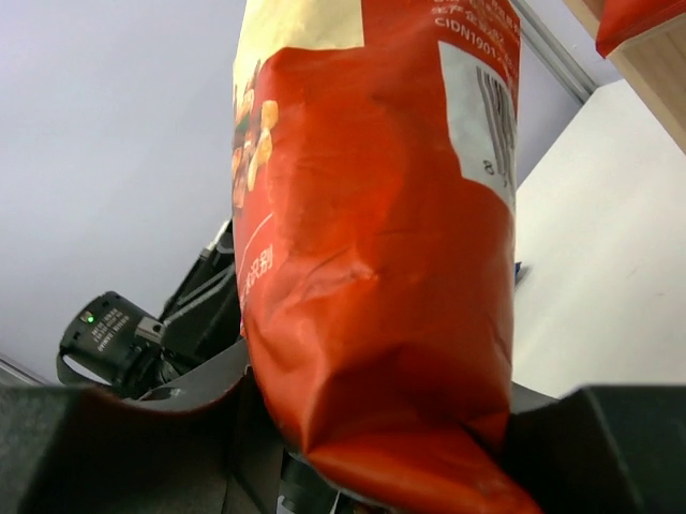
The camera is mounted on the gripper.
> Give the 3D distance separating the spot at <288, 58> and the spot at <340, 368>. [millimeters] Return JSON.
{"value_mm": 66}
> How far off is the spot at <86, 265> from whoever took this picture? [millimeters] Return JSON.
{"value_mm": 672}
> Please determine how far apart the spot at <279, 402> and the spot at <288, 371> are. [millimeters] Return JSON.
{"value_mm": 6}
